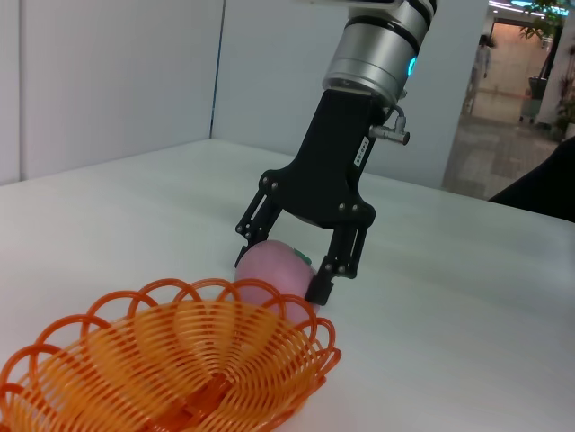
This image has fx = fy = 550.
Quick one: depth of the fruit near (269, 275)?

That's 13.5 inches.

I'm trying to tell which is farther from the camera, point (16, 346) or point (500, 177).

Point (500, 177), by depth.

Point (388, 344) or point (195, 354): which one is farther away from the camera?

Point (388, 344), by depth.

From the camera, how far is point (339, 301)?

16.0 inches or so.

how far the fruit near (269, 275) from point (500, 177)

Approximately 101.9 inches.

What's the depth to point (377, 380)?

Point (377, 380) sits about 12.6 inches away.

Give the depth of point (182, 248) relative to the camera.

Around 17.9 inches.

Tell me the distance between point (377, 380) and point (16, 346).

Looks like 8.0 inches.

